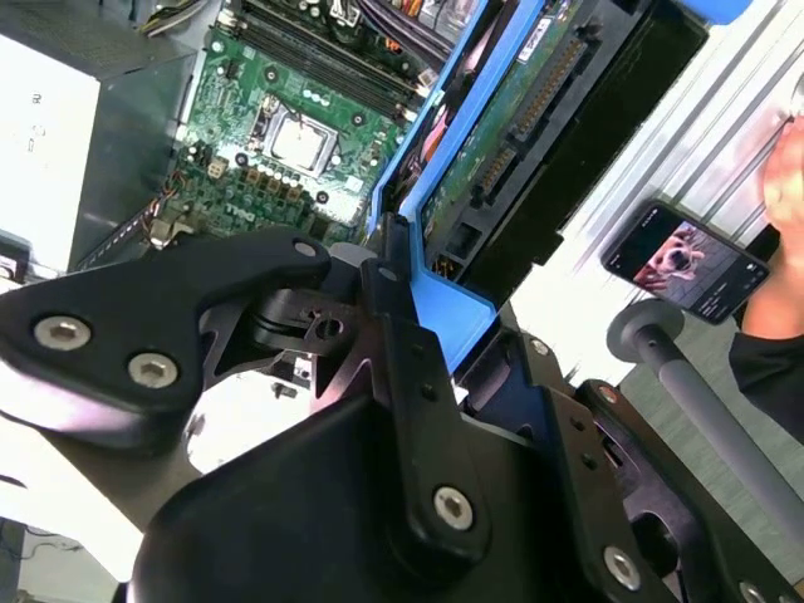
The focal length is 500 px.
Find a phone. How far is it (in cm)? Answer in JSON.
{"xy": [666, 251], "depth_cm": 47.3}
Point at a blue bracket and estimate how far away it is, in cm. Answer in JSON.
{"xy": [450, 310], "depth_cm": 13.3}
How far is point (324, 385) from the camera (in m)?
0.109
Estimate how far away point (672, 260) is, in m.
0.478
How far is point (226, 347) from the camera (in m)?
0.101
